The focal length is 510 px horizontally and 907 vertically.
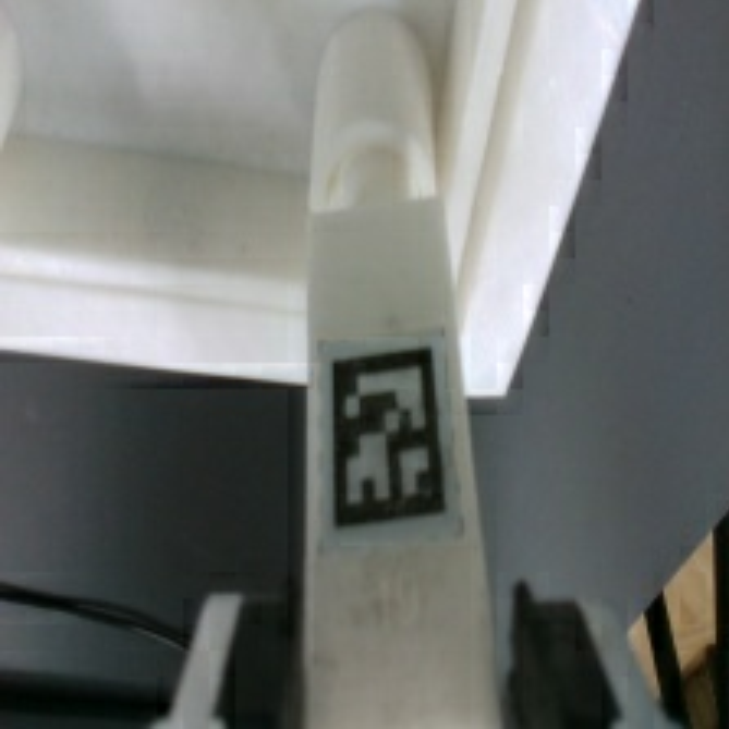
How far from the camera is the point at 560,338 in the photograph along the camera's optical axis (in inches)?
8.01

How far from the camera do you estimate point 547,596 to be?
1.064ft

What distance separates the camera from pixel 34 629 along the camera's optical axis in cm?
36.0

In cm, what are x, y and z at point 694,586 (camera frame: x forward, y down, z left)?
(168.2, 40.9, -108.0)

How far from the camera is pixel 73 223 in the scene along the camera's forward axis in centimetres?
14.9

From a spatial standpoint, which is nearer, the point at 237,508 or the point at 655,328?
the point at 655,328

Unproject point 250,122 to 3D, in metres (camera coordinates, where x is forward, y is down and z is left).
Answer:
(0.154, -0.041, 0.034)

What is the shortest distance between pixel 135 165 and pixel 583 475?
211 millimetres

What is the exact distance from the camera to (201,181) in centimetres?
15.9

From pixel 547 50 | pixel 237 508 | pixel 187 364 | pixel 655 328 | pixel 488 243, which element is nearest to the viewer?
pixel 547 50

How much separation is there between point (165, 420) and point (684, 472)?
0.813ft

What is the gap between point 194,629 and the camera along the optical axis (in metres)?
0.356

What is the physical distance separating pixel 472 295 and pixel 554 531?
0.166 m

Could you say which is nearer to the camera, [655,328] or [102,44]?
[102,44]

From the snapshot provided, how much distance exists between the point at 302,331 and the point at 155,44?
0.060 metres

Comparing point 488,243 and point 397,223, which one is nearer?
point 397,223

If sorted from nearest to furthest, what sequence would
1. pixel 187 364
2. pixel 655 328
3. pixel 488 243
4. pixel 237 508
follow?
pixel 488 243 < pixel 187 364 < pixel 655 328 < pixel 237 508

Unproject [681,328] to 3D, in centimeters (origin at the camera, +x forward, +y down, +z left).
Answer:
(20.0, -0.8, -12.3)

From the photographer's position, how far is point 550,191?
0.128 meters

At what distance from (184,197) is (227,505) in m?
0.137

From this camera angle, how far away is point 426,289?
86mm

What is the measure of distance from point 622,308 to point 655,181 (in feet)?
0.119

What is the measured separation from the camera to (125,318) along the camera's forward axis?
156mm
